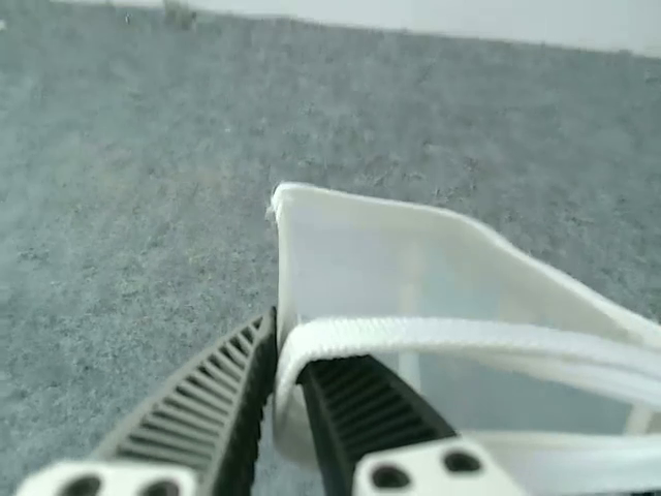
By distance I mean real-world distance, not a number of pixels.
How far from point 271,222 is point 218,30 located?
199 mm

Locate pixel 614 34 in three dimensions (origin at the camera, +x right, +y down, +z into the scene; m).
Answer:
(0.251, -0.189, 0.411)

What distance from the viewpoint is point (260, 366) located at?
110mm

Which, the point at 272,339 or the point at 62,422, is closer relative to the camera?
the point at 272,339

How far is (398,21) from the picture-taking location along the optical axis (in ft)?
1.383

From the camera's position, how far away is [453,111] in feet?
1.152

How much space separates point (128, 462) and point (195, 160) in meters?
0.268

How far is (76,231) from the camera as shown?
0.944 ft

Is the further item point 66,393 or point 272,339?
point 66,393

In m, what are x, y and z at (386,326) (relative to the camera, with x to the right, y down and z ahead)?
(0.014, 0.019, 0.114)

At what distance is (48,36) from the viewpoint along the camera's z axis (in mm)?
383

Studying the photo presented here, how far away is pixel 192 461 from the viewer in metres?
0.078

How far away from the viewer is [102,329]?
25.8 centimetres

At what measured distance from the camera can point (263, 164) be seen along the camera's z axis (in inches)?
12.55

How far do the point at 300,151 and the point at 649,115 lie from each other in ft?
0.878

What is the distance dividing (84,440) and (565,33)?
0.470m

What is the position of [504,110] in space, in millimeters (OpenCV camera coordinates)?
(132, -105, 354)

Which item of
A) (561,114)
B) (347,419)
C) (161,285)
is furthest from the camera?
(561,114)

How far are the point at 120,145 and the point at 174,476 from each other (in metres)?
0.299

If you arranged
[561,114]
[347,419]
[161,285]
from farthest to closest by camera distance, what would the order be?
[561,114], [161,285], [347,419]

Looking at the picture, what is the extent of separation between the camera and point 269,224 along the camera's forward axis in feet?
0.967

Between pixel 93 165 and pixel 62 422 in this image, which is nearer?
pixel 62 422

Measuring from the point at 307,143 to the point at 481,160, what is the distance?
123mm
